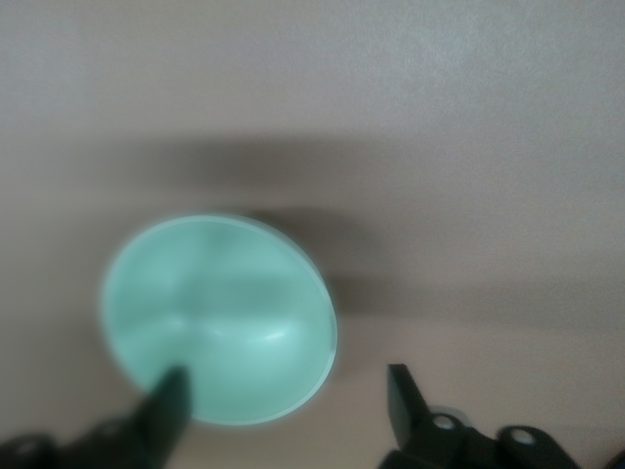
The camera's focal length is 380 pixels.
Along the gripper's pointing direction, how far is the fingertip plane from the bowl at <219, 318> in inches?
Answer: 4.1 inches.
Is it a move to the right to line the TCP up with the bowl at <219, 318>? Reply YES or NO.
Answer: NO.
